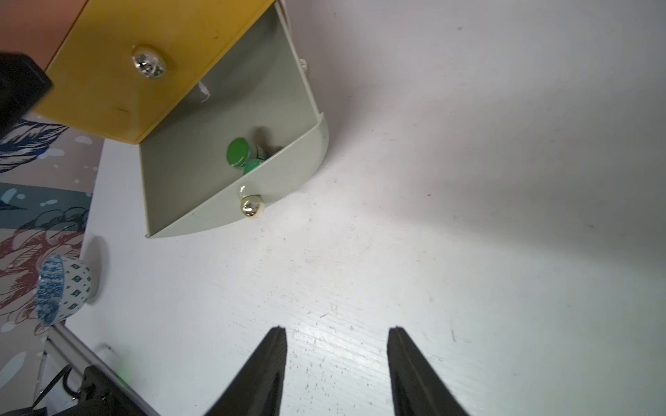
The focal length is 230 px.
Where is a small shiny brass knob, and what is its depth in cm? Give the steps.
Location: (146, 59)
Endpoints: (139, 71), (157, 52)
Size in the image = √((157 - 139)² + (71 - 52)²) = 26 px
Physical size ≈ 2.0 cm
Depth = focal length · physical size / size in the image = 230 · 2.0 / 26 = 17.7 cm
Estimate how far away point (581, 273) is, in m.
0.165
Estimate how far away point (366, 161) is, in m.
0.246
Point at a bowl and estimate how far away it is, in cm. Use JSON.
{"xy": [66, 282], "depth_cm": 39.9}
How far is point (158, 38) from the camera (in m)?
0.177
